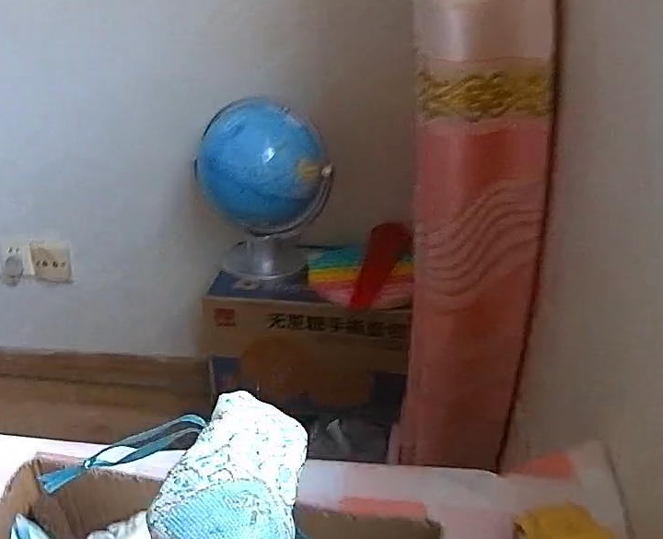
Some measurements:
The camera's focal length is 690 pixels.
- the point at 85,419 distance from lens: 133 cm
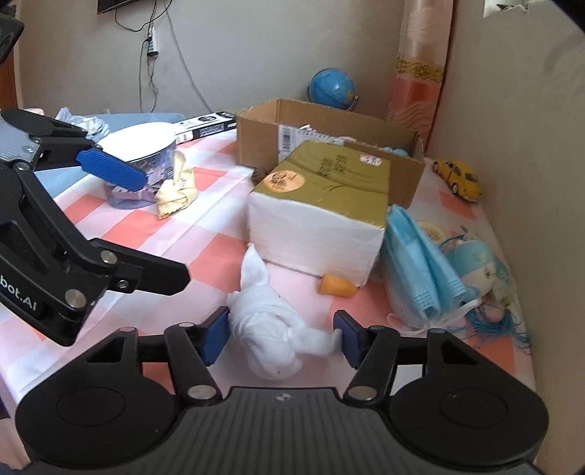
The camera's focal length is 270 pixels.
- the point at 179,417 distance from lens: 5 cm
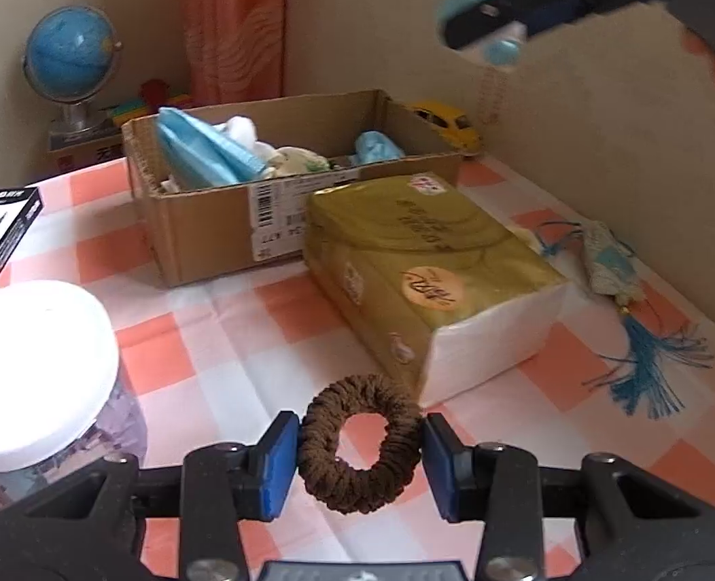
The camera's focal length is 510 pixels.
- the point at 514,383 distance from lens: 28 cm
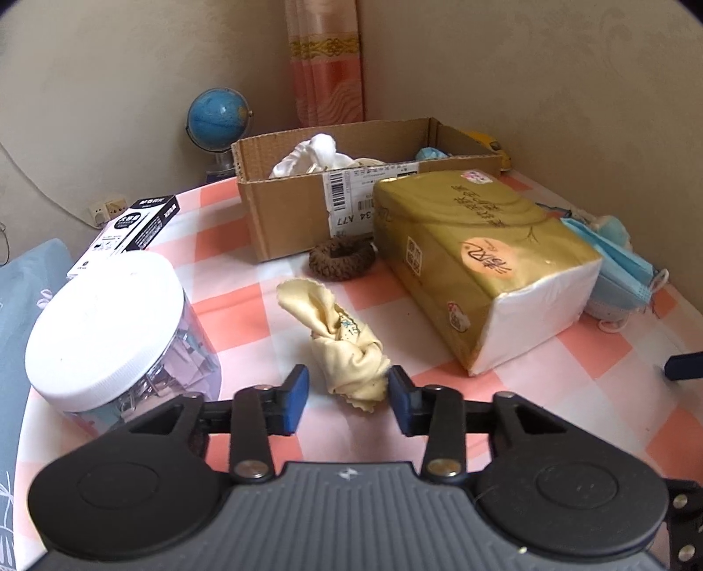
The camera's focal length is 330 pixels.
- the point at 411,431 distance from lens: 10 cm
